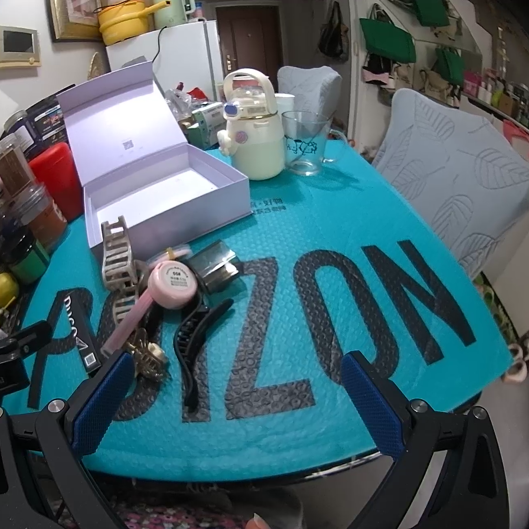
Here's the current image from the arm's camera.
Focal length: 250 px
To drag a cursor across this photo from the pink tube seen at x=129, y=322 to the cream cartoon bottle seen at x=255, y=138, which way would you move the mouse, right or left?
right
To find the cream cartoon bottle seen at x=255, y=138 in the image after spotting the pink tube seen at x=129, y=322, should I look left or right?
right
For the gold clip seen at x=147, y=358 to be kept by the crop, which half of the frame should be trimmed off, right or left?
right
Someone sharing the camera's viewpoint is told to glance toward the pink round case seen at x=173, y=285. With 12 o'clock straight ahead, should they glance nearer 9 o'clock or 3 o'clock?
9 o'clock
